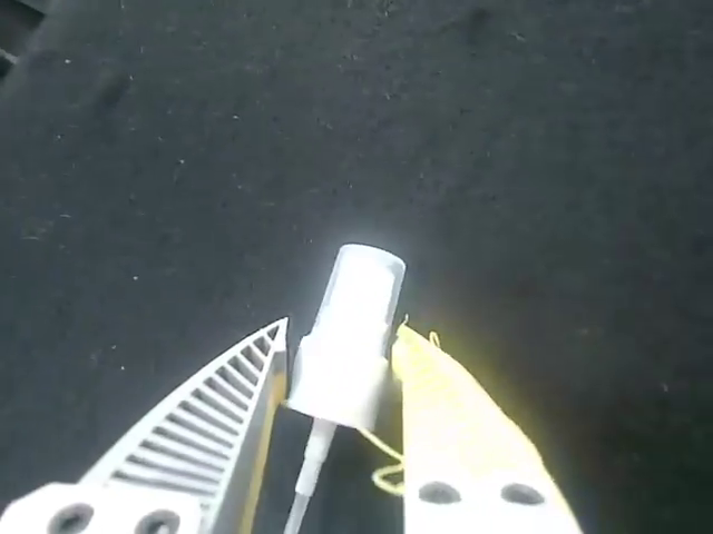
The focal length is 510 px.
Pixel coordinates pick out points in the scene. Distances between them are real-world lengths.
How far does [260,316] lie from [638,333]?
0.079m

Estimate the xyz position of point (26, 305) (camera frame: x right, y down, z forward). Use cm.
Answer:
(-8.5, 1.2, 13.6)

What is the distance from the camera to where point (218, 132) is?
0.437 ft

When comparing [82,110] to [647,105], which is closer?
[647,105]

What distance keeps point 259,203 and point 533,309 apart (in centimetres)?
6.8

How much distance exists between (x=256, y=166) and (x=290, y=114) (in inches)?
0.62

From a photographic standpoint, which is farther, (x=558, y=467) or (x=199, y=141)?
(x=199, y=141)

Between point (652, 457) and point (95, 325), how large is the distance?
0.415ft

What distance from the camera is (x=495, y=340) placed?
0.104m

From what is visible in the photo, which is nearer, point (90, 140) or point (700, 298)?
point (700, 298)

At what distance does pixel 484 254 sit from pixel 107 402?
9.5cm

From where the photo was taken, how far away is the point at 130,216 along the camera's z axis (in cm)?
13.4

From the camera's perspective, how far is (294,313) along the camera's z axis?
0.117 m

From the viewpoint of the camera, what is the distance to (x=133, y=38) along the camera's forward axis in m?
0.148

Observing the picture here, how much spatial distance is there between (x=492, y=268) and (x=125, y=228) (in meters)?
0.094

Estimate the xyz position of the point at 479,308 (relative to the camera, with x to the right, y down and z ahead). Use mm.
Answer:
(28, 10, 106)

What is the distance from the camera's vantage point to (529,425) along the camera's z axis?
99mm

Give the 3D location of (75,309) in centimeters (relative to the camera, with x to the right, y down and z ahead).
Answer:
(-7.0, 1.3, 13.2)

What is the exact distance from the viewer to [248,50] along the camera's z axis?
13.6cm

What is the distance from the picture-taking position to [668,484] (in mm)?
91

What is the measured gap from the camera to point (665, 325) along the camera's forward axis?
0.097m
